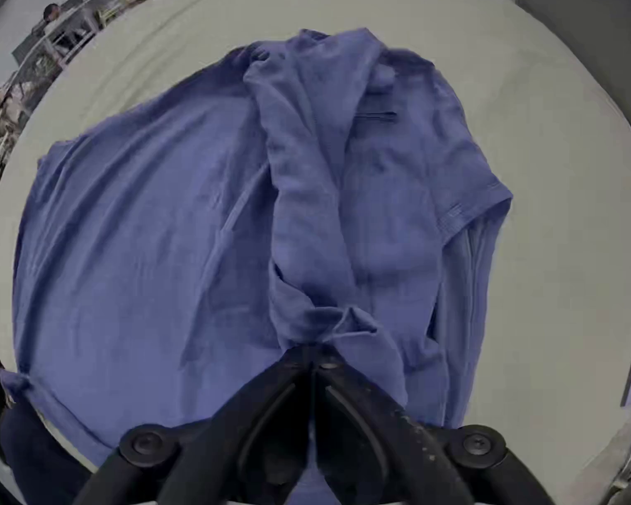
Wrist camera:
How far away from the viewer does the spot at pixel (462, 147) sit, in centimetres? 12.7
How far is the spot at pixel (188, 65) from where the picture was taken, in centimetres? 17.9
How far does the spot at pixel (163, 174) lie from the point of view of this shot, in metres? 0.145
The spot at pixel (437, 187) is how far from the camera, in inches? 5.0
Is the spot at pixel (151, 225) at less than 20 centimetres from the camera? yes
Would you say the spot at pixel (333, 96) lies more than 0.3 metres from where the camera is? no
